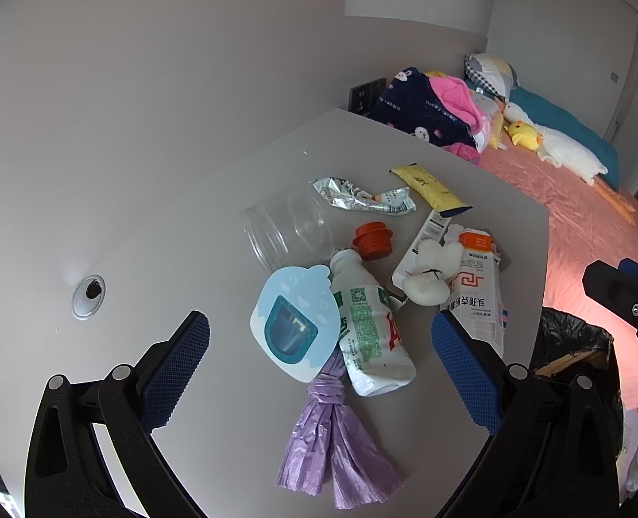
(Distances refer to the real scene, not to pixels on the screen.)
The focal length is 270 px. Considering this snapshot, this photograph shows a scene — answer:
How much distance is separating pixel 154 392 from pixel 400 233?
0.308 meters

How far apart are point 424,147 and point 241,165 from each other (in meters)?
0.329

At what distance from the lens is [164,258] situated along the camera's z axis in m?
0.293

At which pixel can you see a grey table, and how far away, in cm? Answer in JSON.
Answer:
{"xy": [179, 237], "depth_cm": 31.3}

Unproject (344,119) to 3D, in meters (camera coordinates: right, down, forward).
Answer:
(0.052, -0.283, 0.505)

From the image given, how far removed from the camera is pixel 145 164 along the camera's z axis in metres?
0.279

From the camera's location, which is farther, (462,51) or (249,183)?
(462,51)

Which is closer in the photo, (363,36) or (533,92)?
(363,36)

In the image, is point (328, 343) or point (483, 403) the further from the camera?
point (328, 343)

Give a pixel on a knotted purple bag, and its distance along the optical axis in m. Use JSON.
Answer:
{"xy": [334, 440], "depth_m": 0.177}

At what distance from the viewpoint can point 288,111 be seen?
17.12 inches

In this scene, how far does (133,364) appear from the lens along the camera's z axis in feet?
0.707

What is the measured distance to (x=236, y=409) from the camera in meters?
0.204

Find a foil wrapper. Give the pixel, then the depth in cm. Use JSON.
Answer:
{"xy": [361, 197], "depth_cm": 32.6}

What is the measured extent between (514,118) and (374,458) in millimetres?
1745

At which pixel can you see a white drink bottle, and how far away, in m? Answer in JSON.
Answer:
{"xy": [369, 334], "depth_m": 0.209}

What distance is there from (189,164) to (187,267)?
0.154 meters

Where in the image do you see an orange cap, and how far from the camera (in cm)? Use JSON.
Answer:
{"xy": [372, 241], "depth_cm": 27.5}

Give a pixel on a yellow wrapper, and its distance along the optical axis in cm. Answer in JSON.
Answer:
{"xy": [429, 186], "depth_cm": 31.6}

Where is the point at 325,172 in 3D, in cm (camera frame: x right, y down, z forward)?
(0.9, -12.8, 39.2)

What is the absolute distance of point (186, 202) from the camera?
35.1 cm

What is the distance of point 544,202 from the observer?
0.821 m

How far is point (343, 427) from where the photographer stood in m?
0.180
